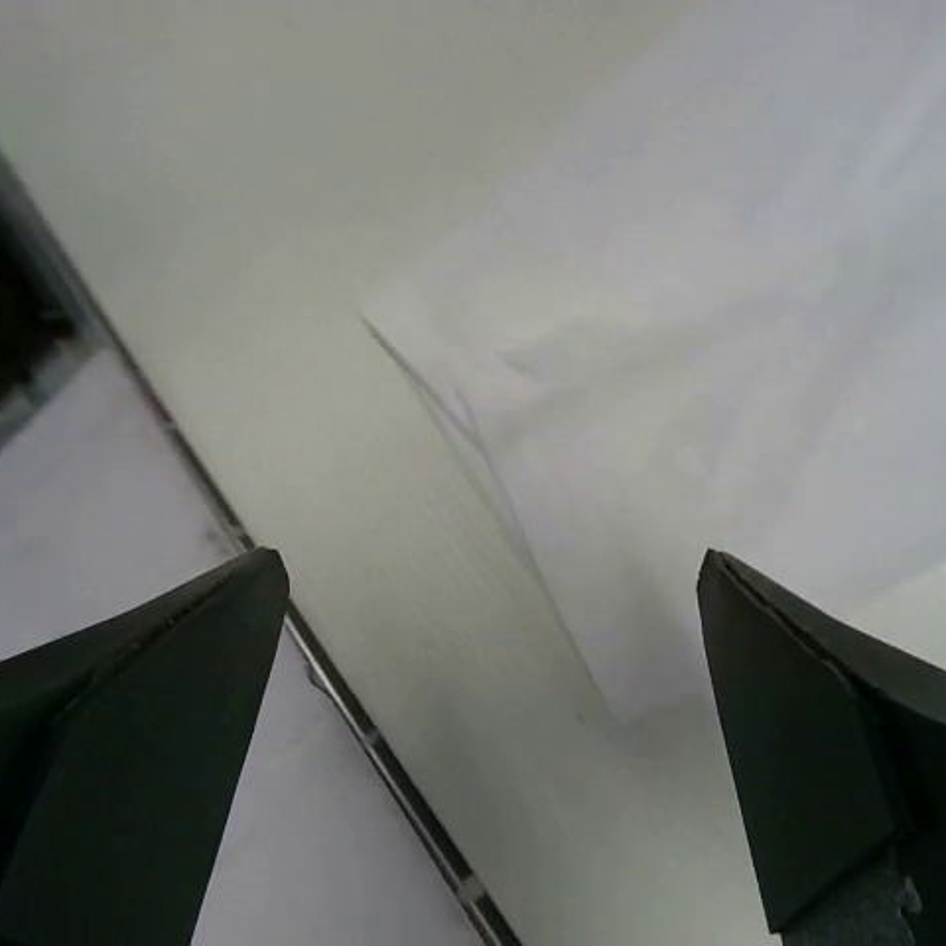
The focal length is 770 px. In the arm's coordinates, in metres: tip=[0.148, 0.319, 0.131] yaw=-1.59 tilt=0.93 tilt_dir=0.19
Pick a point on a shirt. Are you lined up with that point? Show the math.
Shirt: pixel (779, 296)
Where the gripper would land, going straight down: (596, 539)
Offset right in the image ≈ 0.059 m
Offset up in the image ≈ 0.079 m
Image right, in the arm's axes = (cos(yaw), sin(yaw)) = (cos(-1.59), sin(-1.59)) = (-0.019, -1.000)
Image up, in the arm's axes = (-sin(yaw), cos(yaw)) = (1.000, -0.019)
Move = offset right * image right + offset up * image up = 0.059 * (-0.019, -1.000) + 0.079 * (1.000, -0.019) = (0.078, -0.061) m
New position = tip + move = (0.148, 0.319) + (0.078, -0.061) = (0.226, 0.258) m
Length of the move = sqrt(0.078^2 + (-0.061)^2) = 0.099 m
Lined up (within 0.02 m)? 0.099 >= 0.02, so no
